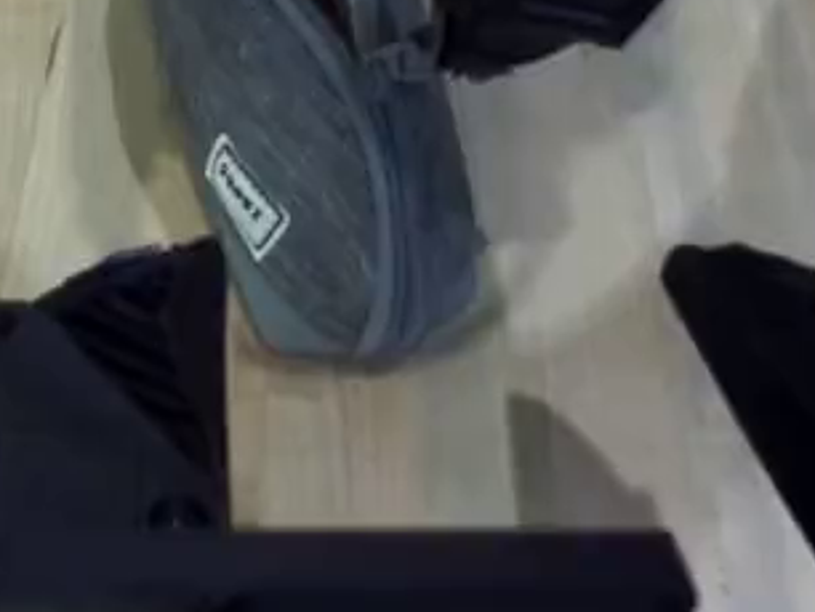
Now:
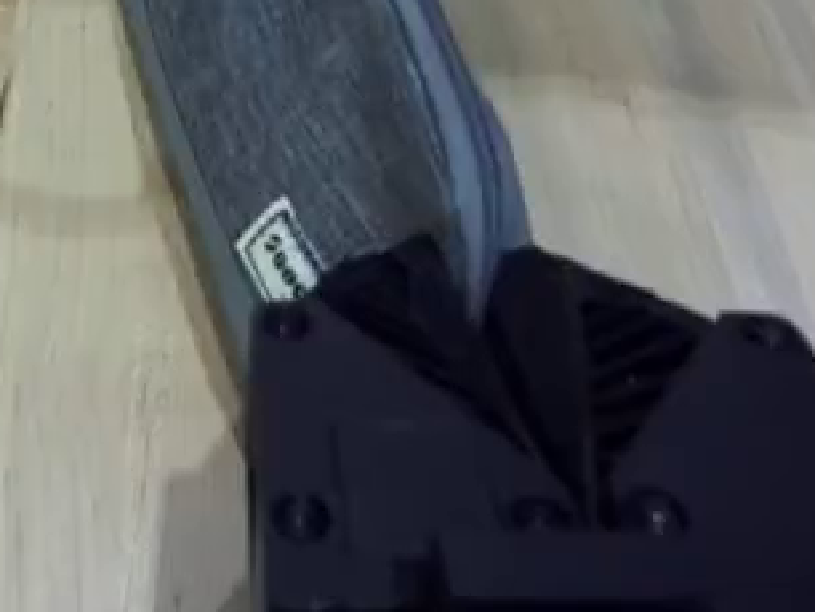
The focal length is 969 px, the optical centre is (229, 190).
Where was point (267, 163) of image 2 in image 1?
[229, 93]
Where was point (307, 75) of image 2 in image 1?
[250, 26]
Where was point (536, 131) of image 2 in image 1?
hidden
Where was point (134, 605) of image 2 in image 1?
hidden
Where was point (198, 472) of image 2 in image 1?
hidden
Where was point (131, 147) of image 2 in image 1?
[153, 81]
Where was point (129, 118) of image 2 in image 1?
[153, 58]
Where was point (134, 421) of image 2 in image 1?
hidden
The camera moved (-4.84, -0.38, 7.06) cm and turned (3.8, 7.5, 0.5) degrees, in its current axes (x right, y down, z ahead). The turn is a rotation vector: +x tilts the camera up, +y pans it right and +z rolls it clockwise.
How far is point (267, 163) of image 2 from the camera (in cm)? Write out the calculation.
Same point in image 1: (229, 93)
Lens distortion: small
Without the rotation = (229, 93) rotated by (-3.8, -7.5, -0.5) degrees = (101, 158)
Shift in x = 101 − 267 = -166 px
Pixels from centre = 101 − 229 = -128 px
Depth = (focal length × move right − pixels from centre × move ahead) ÷ shift = (969 × (-4.84) − (-128) × 7.06) ÷ (-166) = (-4689.96 − (-903.68)) ÷ (-166) = -3786.28 ÷ (-166) = 22.8 cm
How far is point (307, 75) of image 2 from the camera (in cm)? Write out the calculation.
Same point in image 1: (250, 26)
Lens distortion: small
Without the rotation = (250, 26) rotated by (-3.8, -7.5, -0.5) degrees = (122, 91)
Shift in x = 122 − 307 = -185 px
Pixels from centre = 122 − 229 = -107 px
Depth = (focal length × move right − pixels from centre × move ahead) ÷ shift = (969 × (-4.84) − (-107) × 7.06) ÷ (-185) = (-4689.96 − (-755.42)) ÷ (-185) = -3934.54 ÷ (-185) = 21.3 cm
